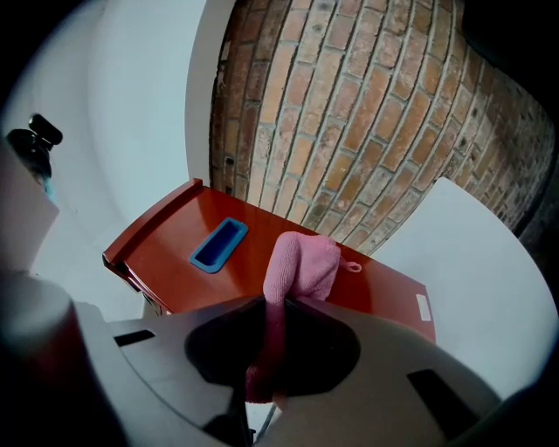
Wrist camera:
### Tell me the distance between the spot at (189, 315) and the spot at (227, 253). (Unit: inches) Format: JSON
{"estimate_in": 3.6}

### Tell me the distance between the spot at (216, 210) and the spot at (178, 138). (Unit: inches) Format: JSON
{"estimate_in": 11.7}

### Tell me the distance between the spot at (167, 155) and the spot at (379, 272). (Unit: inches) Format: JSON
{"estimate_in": 24.5}

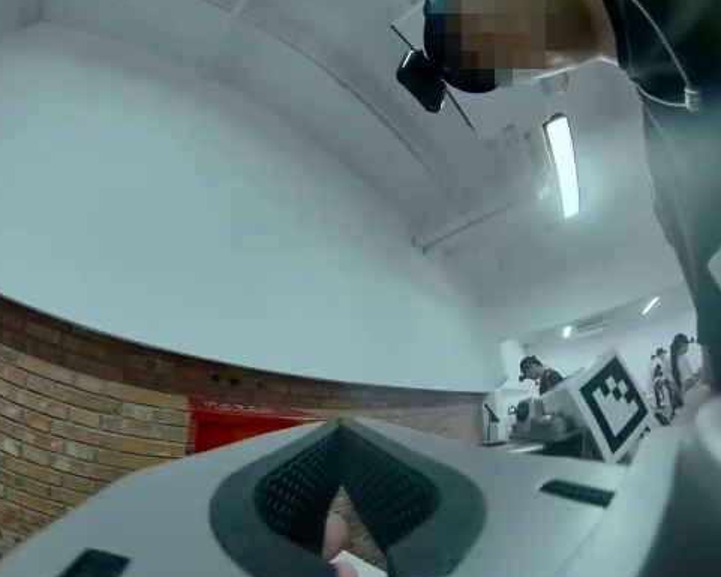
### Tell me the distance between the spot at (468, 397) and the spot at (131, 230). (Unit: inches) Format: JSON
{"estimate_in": 126.9}

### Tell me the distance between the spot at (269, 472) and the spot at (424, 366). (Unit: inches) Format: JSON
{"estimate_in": 68.2}

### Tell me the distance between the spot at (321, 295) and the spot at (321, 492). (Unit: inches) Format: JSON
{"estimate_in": 41.8}

